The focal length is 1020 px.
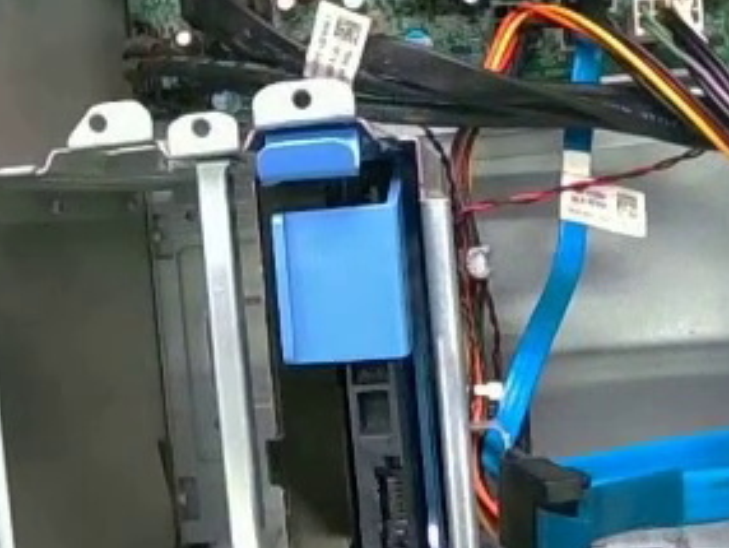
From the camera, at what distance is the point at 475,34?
0.300 metres

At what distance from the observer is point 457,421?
0.184m

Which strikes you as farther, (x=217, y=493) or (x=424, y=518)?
(x=217, y=493)

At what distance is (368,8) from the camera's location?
12.02 inches

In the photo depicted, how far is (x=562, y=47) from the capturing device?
11.67 inches

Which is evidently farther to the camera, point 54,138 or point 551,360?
point 551,360

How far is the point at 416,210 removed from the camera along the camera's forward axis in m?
0.185

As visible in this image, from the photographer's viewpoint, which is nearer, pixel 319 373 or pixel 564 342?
pixel 319 373

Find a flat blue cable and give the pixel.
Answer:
[702,475]

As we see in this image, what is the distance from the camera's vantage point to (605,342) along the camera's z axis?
0.325 meters

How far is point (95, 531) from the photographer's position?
25.9 centimetres

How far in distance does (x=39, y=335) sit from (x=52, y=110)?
5.5 cm

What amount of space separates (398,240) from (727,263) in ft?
0.598

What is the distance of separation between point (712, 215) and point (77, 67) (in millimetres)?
196

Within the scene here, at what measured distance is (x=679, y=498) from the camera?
0.191 m

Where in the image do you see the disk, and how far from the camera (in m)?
[337,268], 0.172 m

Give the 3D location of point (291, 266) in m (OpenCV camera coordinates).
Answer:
(-0.012, -0.001, 0.173)

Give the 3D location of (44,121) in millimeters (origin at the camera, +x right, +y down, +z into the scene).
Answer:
(-77, -37, 242)

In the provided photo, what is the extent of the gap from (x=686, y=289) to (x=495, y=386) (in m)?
0.099
